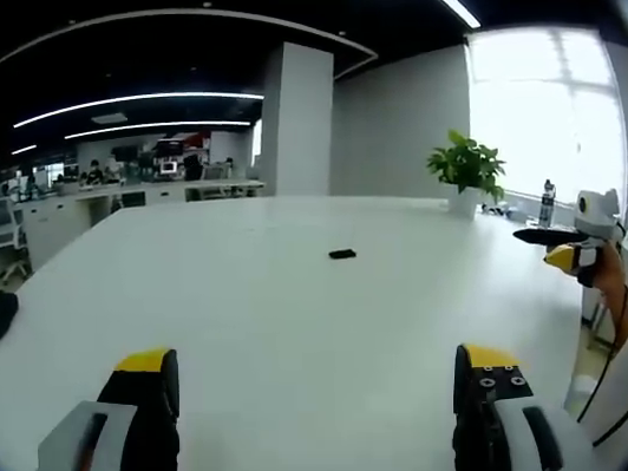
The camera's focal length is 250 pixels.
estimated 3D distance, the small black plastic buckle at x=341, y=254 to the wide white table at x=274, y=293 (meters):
0.16
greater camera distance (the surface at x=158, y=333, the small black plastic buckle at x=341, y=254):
small black plastic buckle at x=341, y=254
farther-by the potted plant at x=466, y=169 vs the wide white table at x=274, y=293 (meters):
0.61
